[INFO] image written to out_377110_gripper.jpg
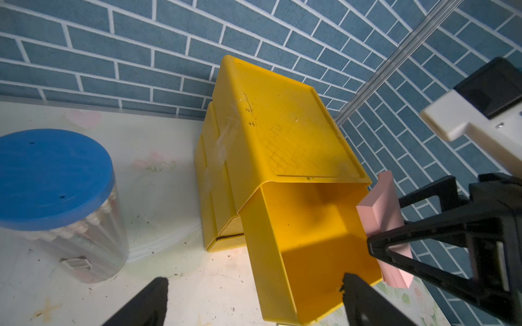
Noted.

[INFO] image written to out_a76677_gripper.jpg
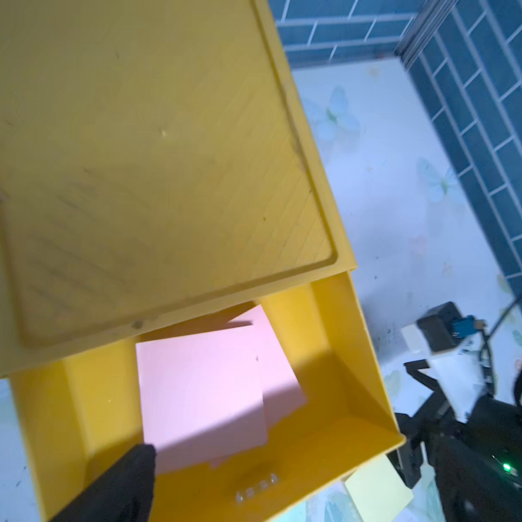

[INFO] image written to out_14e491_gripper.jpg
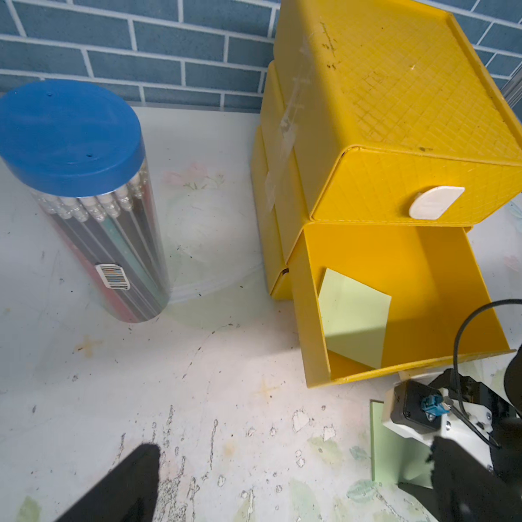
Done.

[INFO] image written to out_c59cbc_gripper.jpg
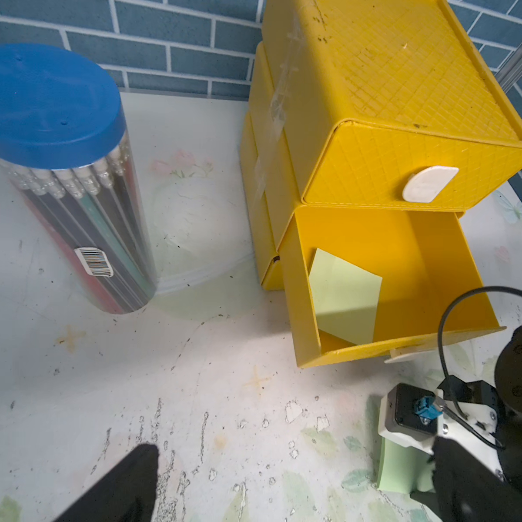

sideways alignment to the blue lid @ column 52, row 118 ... 11.4 centimeters to the left
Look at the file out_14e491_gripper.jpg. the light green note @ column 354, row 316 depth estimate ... 29.7 centimeters
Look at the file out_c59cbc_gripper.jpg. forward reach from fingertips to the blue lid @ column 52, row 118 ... 9.3 centimeters
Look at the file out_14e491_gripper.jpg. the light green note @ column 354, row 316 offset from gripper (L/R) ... 6.0 centimeters to the right
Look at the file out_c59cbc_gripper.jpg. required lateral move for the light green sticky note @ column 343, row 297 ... right
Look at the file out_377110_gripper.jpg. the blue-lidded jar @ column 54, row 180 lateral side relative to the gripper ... left
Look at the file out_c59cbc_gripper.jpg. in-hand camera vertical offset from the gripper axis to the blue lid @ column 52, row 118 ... 9.0 centimeters up
